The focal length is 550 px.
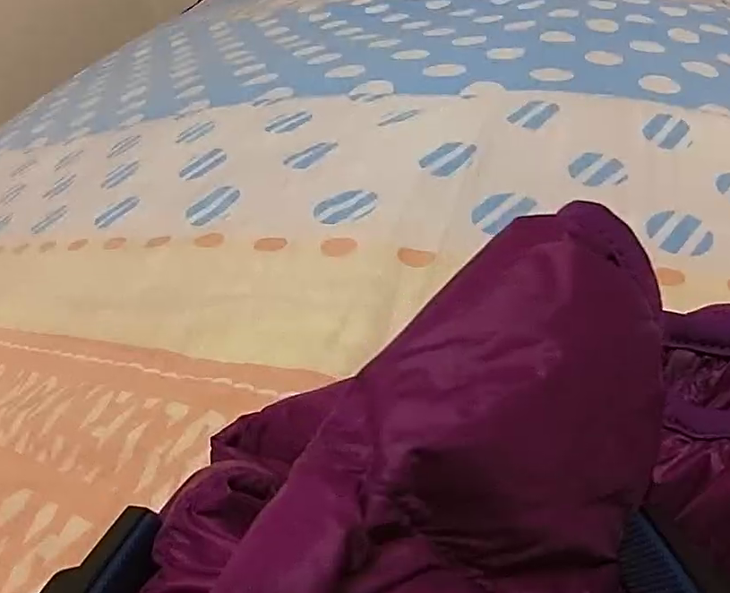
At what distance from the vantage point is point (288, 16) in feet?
2.079

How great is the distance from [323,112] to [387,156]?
83 millimetres

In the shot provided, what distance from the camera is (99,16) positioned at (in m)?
1.634

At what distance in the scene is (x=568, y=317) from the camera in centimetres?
7.9

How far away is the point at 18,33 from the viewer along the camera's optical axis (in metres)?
1.337

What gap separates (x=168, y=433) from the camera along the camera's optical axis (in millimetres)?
168

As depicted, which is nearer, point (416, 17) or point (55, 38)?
point (416, 17)

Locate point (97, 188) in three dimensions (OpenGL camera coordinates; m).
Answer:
(-0.179, 0.075, -0.335)

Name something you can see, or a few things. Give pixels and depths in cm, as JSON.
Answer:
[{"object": "bunched sleeve", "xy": [519, 363], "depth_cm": 7.6}, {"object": "quilt", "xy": [296, 166], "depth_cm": 28.3}]

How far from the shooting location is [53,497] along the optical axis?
155 millimetres

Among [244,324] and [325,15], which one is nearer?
[244,324]

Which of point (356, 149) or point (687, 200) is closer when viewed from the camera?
point (687, 200)

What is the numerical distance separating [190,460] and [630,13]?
0.538m

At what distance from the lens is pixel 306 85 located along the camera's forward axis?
38.2 centimetres

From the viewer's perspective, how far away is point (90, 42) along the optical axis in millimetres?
1627

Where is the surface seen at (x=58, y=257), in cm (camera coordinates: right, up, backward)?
(-17.3, 2.5, -27.8)

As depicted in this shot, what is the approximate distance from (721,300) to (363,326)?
12.7 cm
